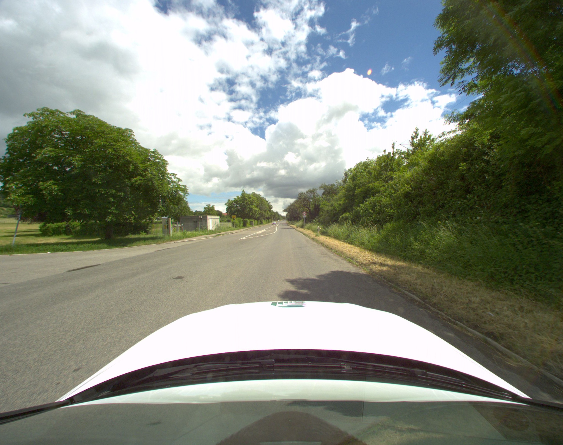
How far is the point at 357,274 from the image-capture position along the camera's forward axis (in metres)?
6.04

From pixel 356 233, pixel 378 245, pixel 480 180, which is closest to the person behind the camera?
pixel 480 180

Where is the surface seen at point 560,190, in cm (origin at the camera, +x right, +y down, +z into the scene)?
(632, -70, 484)

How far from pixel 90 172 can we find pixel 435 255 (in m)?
19.5

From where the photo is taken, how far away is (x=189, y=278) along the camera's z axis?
5.80 metres

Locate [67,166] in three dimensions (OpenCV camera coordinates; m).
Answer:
(-15.43, -3.81, 14.88)

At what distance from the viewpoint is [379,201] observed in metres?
14.7

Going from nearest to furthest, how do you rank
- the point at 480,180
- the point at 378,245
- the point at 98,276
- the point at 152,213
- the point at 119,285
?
the point at 119,285 → the point at 98,276 → the point at 480,180 → the point at 378,245 → the point at 152,213

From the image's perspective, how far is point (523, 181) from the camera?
6373mm

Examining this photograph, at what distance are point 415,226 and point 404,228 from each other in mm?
747

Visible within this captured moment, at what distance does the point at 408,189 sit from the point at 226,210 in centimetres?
5150

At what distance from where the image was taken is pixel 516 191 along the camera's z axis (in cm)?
600

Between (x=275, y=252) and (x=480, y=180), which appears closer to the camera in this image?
(x=480, y=180)

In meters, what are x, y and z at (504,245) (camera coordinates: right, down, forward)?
(4.55, 0.49, 4.36)

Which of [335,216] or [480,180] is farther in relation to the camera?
[335,216]

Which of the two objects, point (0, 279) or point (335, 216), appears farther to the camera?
point (335, 216)

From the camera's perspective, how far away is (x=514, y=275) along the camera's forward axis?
13.6ft

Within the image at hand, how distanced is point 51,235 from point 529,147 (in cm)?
4839

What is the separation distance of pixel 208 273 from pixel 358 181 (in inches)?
722

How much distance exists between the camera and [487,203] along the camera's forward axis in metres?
6.80

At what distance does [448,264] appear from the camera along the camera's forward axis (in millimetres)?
5902

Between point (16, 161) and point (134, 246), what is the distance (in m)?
9.43

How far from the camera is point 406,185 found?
1195cm
